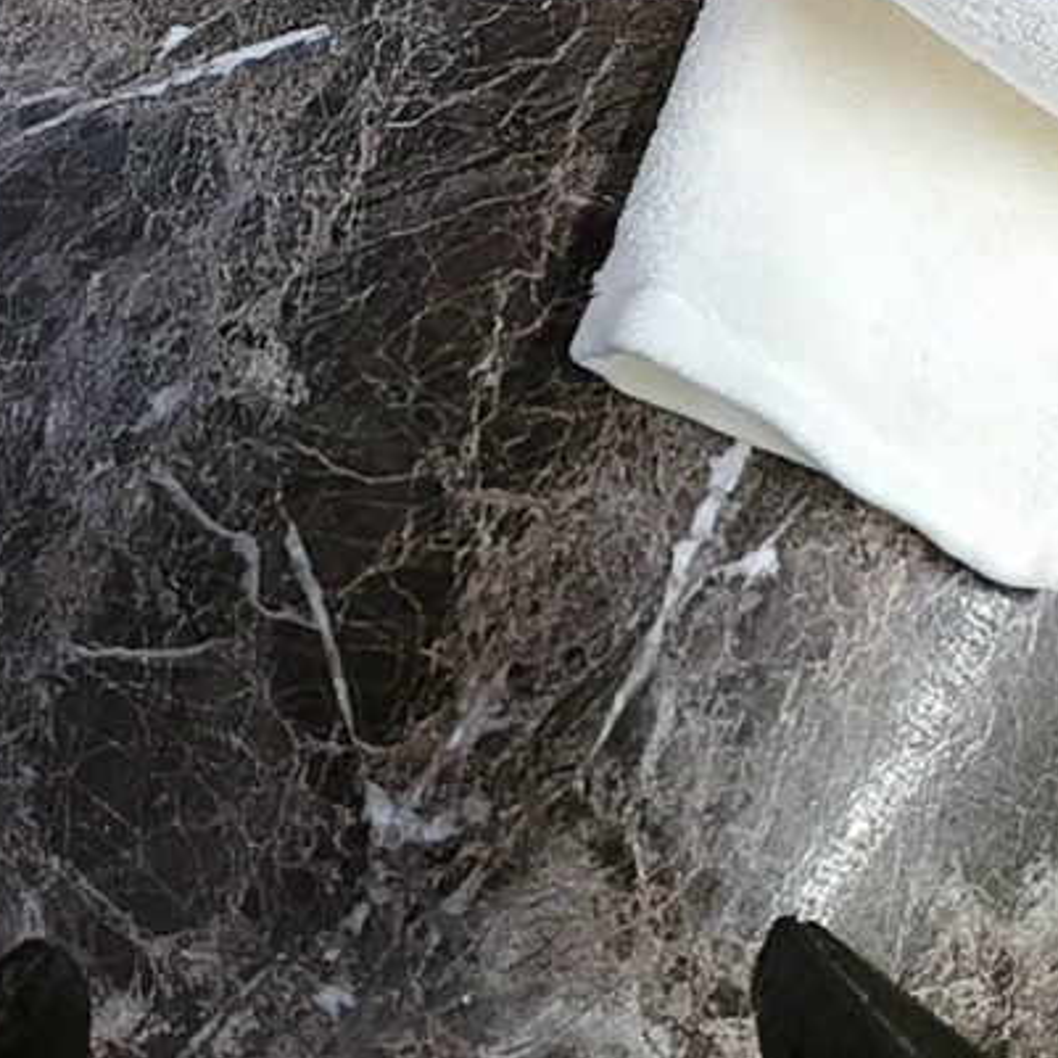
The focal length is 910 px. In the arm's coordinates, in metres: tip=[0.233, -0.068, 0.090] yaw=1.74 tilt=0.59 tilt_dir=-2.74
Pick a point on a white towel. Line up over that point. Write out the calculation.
White towel: at (879, 270)
Where the gripper would land: (483, 846)
Offset right in the picture: about 0.086 m
Offset up in the picture: about 0.110 m
Picture right, in the arm's axes = (cos(yaw), sin(yaw)) = (cos(1.74), sin(1.74)) = (-0.168, 0.986)
Picture up, in the arm's axes = (-sin(yaw), cos(yaw)) = (-0.986, -0.168)
Move = offset right * picture right + offset up * picture up = 0.086 * (-0.168, 0.986) + 0.110 * (-0.986, -0.168) = (-0.123, 0.066) m
Goal = tip + move = (0.233, -0.068) + (-0.123, 0.066) = (0.110, -0.002) m
Length of the move = sqrt((-0.123)^2 + 0.066^2) = 0.140 m
Already lined up (within 0.02 m)? 0.140 >= 0.02, so no
